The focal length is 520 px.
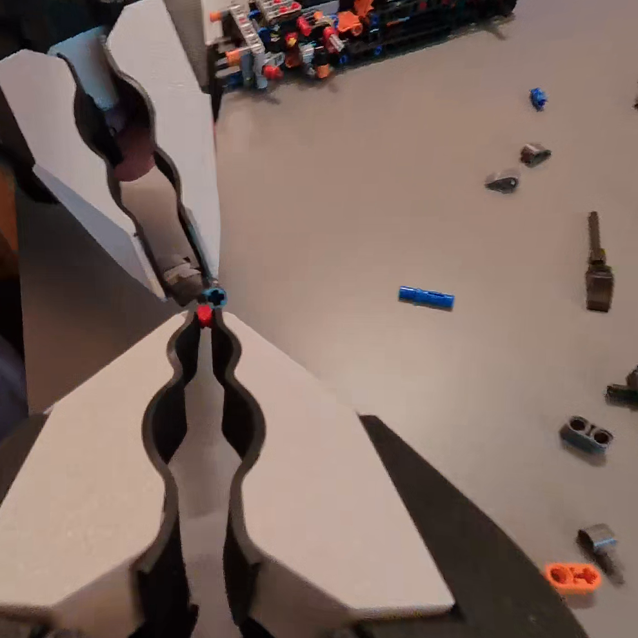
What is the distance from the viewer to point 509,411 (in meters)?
0.22

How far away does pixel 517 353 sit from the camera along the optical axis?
24.1 centimetres

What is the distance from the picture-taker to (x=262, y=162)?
13.00 inches

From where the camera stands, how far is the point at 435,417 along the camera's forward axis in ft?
0.73

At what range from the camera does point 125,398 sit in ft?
0.30

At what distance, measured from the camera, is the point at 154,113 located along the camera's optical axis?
0.18 meters

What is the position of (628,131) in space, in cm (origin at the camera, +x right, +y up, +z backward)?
(15.5, 9.6, -33.0)

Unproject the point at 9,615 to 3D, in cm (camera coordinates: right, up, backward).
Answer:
(-3.7, -3.6, -5.3)

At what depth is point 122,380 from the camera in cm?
9.6

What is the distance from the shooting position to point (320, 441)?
8.9 cm

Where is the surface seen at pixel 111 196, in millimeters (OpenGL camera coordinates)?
(-73, 42, -172)

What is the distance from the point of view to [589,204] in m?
0.30
